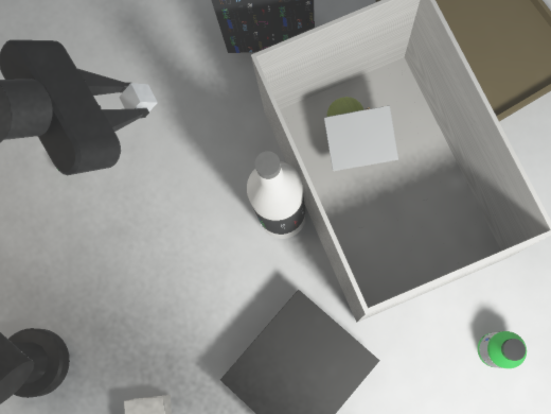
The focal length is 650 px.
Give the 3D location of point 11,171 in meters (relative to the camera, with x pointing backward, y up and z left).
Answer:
(-1.116, 0.061, 0.452)

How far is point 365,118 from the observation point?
0.990 metres

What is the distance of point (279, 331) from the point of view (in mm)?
958

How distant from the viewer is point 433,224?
104.1cm

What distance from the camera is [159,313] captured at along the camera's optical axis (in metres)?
1.044

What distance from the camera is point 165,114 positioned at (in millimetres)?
1119

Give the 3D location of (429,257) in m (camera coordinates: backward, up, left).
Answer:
(-1.030, -0.080, -0.244)

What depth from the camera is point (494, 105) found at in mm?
1078

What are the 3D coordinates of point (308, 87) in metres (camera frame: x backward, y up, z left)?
(-1.065, 0.194, -0.054)

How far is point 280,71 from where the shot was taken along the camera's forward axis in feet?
3.167

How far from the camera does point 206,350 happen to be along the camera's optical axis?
3.366 ft

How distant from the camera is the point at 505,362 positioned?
908 mm

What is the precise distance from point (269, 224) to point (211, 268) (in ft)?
0.521
